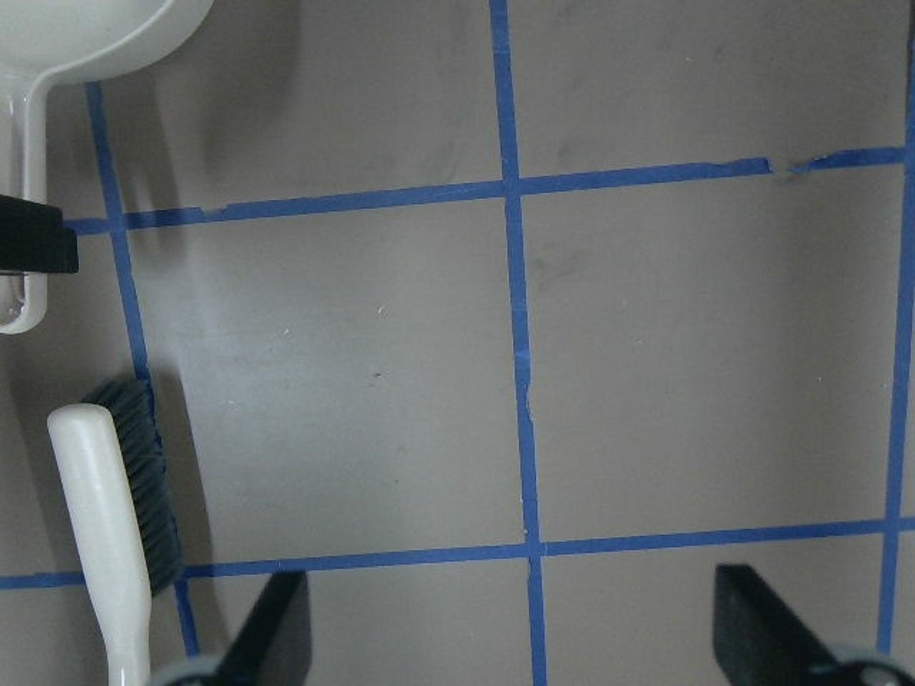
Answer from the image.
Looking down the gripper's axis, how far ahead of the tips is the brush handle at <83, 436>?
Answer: 214 mm
